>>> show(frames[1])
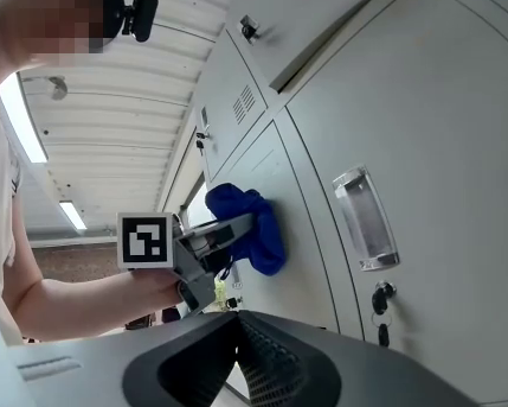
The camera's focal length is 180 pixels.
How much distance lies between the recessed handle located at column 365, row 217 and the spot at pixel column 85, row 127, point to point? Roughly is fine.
Approximately 252 cm.

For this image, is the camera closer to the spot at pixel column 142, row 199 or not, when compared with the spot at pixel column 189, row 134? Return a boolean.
False

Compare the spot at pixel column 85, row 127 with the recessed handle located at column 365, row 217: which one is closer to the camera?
The recessed handle located at column 365, row 217 is nearer the lens.

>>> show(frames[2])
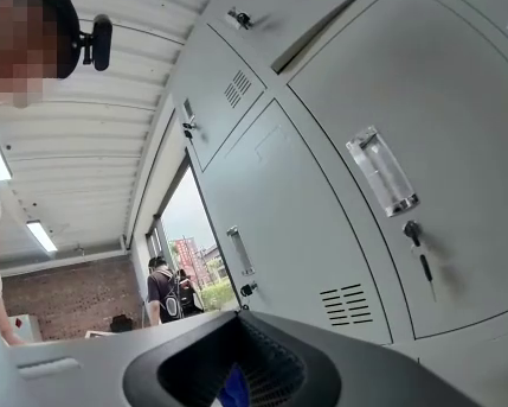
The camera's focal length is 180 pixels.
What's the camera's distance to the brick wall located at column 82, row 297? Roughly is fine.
269 cm.

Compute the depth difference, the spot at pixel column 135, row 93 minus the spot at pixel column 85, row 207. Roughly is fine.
About -88 cm.

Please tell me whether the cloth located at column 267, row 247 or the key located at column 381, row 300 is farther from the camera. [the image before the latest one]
The cloth is more distant.

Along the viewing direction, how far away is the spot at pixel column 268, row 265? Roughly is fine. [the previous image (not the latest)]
Roughly 26 cm.

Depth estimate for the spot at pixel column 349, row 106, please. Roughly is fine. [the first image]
Roughly 19 cm from the viewpoint.

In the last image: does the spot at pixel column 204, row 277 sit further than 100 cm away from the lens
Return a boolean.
True

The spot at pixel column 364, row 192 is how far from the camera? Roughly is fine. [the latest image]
The camera is 21 cm from the spot at pixel column 364, row 192.

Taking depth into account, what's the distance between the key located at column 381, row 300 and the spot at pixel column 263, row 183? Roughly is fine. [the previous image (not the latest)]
approx 24 cm

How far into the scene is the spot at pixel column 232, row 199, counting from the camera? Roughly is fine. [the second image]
Roughly 39 cm from the viewpoint.

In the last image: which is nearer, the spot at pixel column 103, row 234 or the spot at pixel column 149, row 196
The nearer one is the spot at pixel column 149, row 196.

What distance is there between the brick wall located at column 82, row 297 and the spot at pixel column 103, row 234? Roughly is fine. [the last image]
Just about 163 cm.

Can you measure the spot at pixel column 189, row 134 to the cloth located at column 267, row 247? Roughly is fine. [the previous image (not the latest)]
Somewhere around 204 cm.

